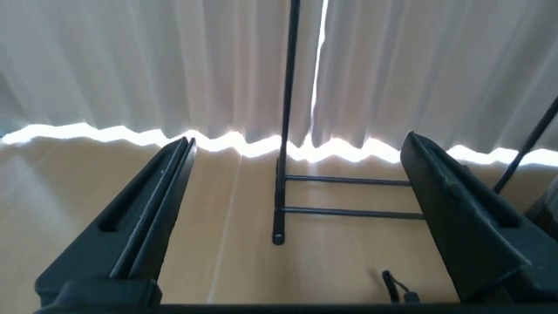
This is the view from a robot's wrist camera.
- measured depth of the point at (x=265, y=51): 104.0 centimeters
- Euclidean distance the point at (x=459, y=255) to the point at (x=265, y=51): 100.1 centimeters
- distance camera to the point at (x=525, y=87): 107.9 centimeters
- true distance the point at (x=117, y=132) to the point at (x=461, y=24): 144.1 centimeters
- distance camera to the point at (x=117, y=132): 131.3 centimeters
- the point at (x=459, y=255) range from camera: 15.0 centimeters
